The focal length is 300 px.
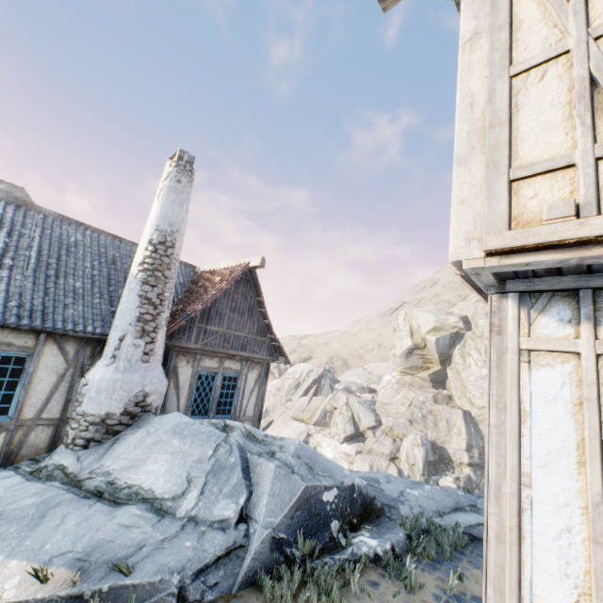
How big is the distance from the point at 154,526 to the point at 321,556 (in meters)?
2.66

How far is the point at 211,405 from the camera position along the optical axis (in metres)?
8.91

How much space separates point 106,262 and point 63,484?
5.53 meters

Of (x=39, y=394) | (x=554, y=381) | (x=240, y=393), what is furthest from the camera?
(x=240, y=393)

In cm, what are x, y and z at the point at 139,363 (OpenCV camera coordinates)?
(-361, 138, 673)

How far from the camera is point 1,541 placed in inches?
151

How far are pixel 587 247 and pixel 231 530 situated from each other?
5278 mm

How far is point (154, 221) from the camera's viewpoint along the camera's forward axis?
740 cm

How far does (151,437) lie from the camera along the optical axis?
5898 mm

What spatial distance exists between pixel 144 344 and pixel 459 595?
7252 millimetres

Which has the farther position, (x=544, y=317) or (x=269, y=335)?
(x=269, y=335)

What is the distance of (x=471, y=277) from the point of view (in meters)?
2.44

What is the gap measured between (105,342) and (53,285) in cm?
167

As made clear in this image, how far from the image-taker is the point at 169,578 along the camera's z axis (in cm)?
364

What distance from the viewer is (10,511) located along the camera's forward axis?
4289 millimetres

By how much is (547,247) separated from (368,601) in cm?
509

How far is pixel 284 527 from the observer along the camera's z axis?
15.4 feet

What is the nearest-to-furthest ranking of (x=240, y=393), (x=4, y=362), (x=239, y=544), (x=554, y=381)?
(x=554, y=381) → (x=239, y=544) → (x=4, y=362) → (x=240, y=393)

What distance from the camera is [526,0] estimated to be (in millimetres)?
2420

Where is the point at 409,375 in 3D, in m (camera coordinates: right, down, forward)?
(12.96, 8.88, 36.22)

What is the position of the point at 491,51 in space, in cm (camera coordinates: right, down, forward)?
(156, -205, 247)

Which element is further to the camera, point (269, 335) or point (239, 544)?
point (269, 335)

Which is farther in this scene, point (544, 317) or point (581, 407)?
point (544, 317)
